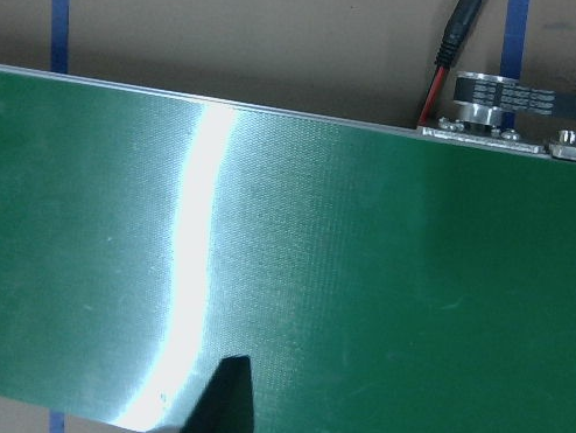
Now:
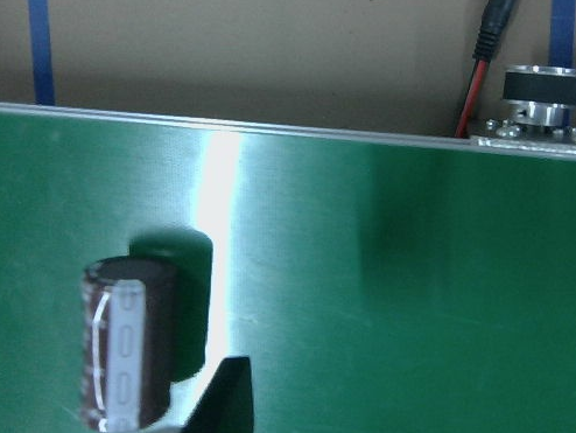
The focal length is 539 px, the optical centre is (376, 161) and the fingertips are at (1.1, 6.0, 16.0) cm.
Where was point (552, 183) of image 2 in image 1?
[481, 171]
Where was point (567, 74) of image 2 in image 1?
[506, 82]
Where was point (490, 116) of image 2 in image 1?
[444, 114]
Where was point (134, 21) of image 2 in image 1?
[143, 8]
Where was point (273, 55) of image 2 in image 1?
[263, 47]
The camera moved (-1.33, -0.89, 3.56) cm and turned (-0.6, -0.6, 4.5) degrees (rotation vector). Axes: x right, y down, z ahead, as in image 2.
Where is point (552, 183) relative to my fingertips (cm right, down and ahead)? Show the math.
Same point in image 1: (481, 171)
Lens distortion: small
Corrected for the turn = (481, 171) rotated by (0.6, 0.6, -4.5) degrees = (487, 157)
Disparity in x = 487 - 552 = -65 px
Pixels from centre = 487 - 376 = 111 px
Depth = (focal length * move right - pixels from centre * move ahead) / disparity = (539 * (-1.33) - 111 * 3.56) / (-65) = (-716.87 - 395.16) / (-65) = -1112.03 / (-65) = 17.1 cm
Right of the camera = (x - centre x) * depth / focal length = (552 - 376) * 17.1 / 539 = 5.6 cm
Down from the camera = (y - centre y) * depth / focal length = (183 - 161) * 17.1 / 539 = 0.7 cm
Offset = (right, down, depth) - fingertips = (5.6, 0.7, 17.1) - (1.1, 6.0, 16.0) = (4.5, -5.3, 1.1) cm
Is that point where the fingertips would close? no
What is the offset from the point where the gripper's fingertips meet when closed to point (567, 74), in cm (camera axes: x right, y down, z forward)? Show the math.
Same point in image 1: (506, 82)
Lens distortion: small
Corrected for the turn = (506, 82) rotated by (0.6, 0.6, -4.5) degrees = (505, 66)
Disparity in x = 505 - 567 = -62 px
Pixels from centre = 505 - 376 = 129 px
Depth = (focal length * move right - pixels from centre * move ahead) / disparity = (539 * (-1.33) - 129 * 3.56) / (-62) = (-716.87 - 459.24) / (-62) = -1176.11 / (-62) = 19.0 cm
Right of the camera = (x - centre x) * depth / focal length = (567 - 376) * 19.0 / 539 = 6.7 cm
Down from the camera = (y - centre y) * depth / focal length = (74 - 161) * 19.0 / 539 = -3.1 cm
Offset = (right, down, depth) - fingertips = (6.7, -3.1, 19.0) - (1.1, 6.0, 16.0) = (5.6, -9.1, 3.0) cm
Is that point where the fingertips would close? no
